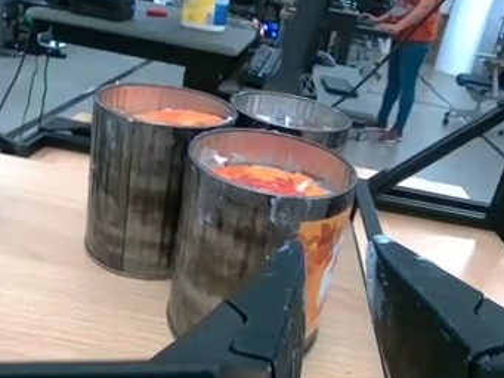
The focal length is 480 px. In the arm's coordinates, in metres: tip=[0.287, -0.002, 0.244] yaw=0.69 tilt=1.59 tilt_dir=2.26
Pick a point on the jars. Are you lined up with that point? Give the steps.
Jars: pixel (253, 248)
Going straight down, the gripper lands: below the image
Offset right in the image ≈ -0.017 m
Offset up in the image ≈ 0.066 m
Image right, in the arm's axes = (cos(yaw), sin(yaw)) = (cos(0.69), sin(0.69)) = (0.771, 0.637)
Image up, in the arm's axes = (-sin(yaw), cos(yaw)) = (-0.637, 0.771)
Move = offset right × image right + offset up × image up = -0.017 × (0.771, 0.637) + 0.066 × (-0.637, 0.771) = (-0.055, 0.040) m
Goal = tip + move = (0.287, -0.002) + (-0.055, 0.040) = (0.232, 0.038) m
Length of the move = √((-0.055)² + 0.040²) = 0.068 m
Lined up (within 0.02 m)? 0.068 ≥ 0.02, so no
